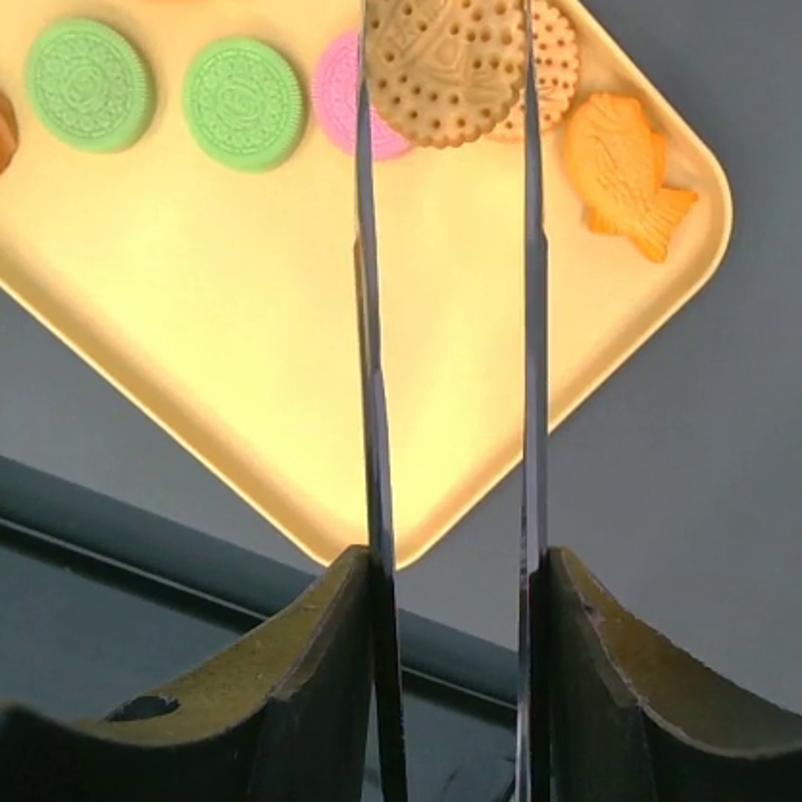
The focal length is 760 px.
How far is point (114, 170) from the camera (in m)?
0.283
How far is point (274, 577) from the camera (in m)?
0.341
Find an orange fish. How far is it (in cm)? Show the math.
Location: (616, 152)
Opposite edges: (583, 105), (666, 252)
Size in pixels = √((666 - 583)² + (252 - 105)²) = 169 px
Real size ≈ 6.0 cm
Distance from the camera = focal length × real size / size in pixels = 760 × 6.0 / 169 = 27.0 cm
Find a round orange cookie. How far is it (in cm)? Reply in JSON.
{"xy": [554, 33], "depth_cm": 26.0}
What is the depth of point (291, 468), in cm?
31.7
